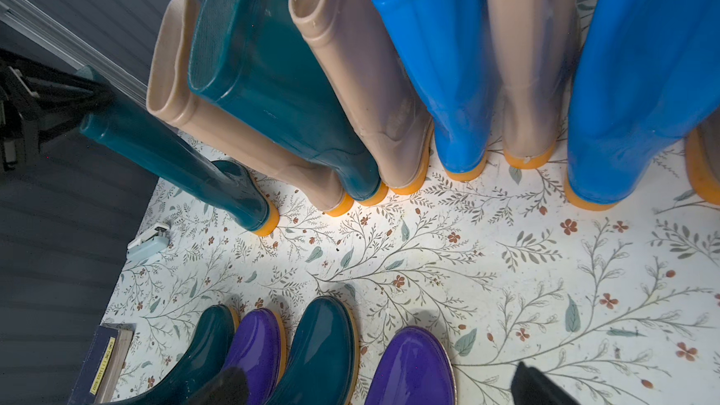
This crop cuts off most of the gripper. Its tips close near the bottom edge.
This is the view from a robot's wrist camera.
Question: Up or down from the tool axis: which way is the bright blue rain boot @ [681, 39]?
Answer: Up.

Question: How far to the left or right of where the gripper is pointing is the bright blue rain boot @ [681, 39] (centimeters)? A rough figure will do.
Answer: 14 cm right.

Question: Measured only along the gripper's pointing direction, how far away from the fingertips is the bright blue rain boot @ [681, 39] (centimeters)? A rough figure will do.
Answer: 10 cm.

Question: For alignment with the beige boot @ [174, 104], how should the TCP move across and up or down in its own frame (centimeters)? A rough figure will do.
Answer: 16 cm left, 7 cm up.

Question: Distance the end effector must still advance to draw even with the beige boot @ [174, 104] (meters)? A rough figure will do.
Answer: 0.17 m.

